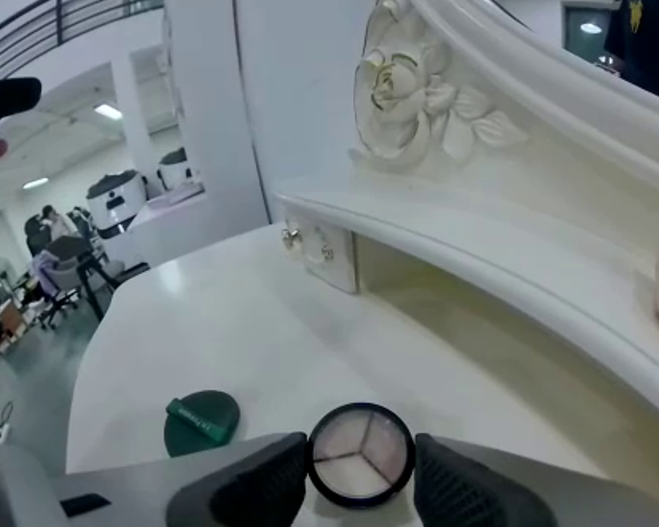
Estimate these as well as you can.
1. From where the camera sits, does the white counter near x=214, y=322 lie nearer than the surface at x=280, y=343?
No
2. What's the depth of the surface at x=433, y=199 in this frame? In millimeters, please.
179 millimeters
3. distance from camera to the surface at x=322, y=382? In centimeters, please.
15.0 centimeters
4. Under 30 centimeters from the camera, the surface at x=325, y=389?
Yes
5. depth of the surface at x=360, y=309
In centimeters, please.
21.4 centimeters
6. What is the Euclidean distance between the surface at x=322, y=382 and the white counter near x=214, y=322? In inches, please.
5.5 inches
